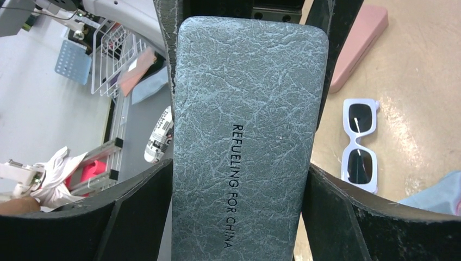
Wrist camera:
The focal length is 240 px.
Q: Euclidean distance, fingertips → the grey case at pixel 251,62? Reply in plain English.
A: The separation between the fingertips and the grey case at pixel 251,62 measures 0.074m.
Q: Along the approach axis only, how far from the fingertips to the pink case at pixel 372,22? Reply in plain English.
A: The approach depth from the fingertips to the pink case at pixel 372,22 is about 0.323m.
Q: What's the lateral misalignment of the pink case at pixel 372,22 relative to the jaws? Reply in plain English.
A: Taken left-right from the claw, the pink case at pixel 372,22 is located 0.234m to the right.
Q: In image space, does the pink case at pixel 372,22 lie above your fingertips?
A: Yes.
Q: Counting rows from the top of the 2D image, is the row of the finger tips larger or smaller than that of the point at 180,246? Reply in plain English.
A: The row number is smaller for the finger tips.
